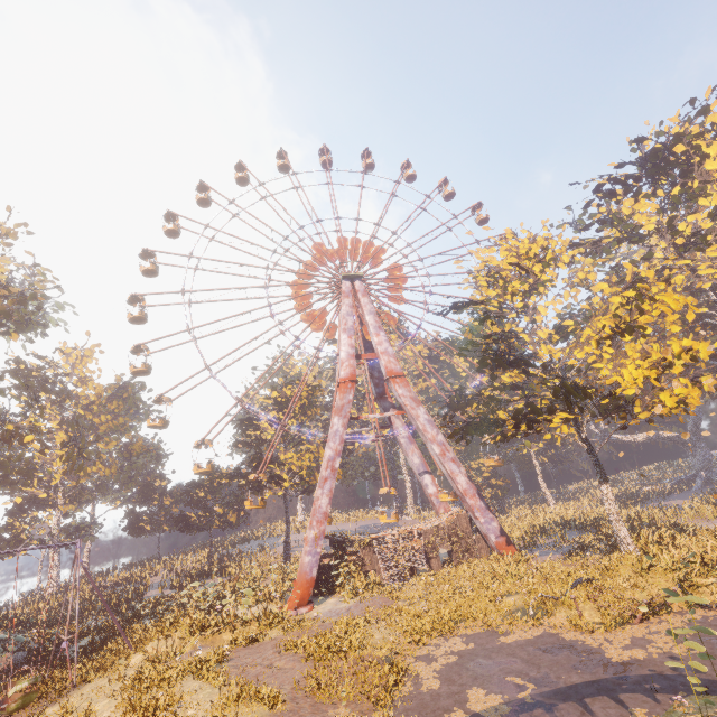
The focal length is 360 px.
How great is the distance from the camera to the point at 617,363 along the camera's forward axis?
1653 cm

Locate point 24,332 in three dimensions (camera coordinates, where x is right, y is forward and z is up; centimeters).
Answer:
(-3198, 3428, 252)

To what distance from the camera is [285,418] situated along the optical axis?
3116 cm

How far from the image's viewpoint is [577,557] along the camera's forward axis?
74.6 ft

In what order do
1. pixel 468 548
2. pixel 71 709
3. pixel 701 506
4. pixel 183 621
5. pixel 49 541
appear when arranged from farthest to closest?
pixel 49 541 > pixel 701 506 > pixel 468 548 > pixel 183 621 > pixel 71 709

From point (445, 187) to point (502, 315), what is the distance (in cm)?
3076

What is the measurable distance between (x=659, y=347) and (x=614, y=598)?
11.8 meters

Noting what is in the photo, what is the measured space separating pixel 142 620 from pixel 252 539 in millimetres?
34708

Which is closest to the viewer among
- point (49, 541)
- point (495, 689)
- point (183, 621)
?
point (495, 689)

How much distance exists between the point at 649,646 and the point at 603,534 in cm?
1966

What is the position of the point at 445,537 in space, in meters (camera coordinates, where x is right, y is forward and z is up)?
(6.76, 27.92, -13.92)

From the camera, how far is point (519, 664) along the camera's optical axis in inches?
482

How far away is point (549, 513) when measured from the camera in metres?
46.9

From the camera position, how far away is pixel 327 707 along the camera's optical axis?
36.7 ft

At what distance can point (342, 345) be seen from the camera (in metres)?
32.4

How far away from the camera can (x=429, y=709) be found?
10.5 m

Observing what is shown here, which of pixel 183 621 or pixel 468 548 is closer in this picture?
pixel 183 621

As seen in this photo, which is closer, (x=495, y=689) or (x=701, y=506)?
(x=495, y=689)

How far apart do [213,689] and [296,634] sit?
20.4 feet

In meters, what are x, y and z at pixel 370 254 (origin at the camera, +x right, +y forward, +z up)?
(1.38, 42.12, 12.18)

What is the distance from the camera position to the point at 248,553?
4581 centimetres

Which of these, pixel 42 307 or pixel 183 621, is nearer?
pixel 183 621

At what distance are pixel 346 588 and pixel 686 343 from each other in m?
23.7
